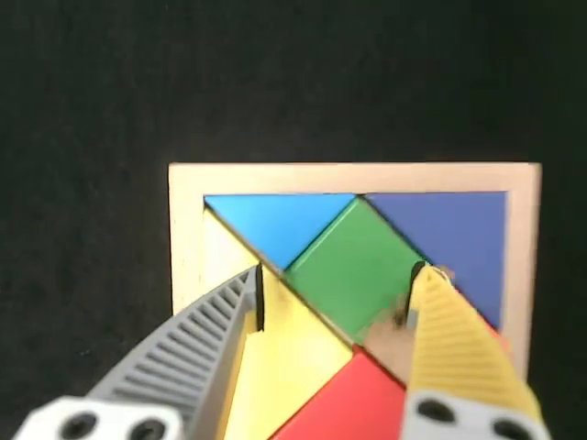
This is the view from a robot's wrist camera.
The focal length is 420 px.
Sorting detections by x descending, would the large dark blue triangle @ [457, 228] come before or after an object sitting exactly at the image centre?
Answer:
before
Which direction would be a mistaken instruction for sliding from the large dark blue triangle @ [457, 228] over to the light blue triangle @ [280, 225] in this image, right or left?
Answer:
right
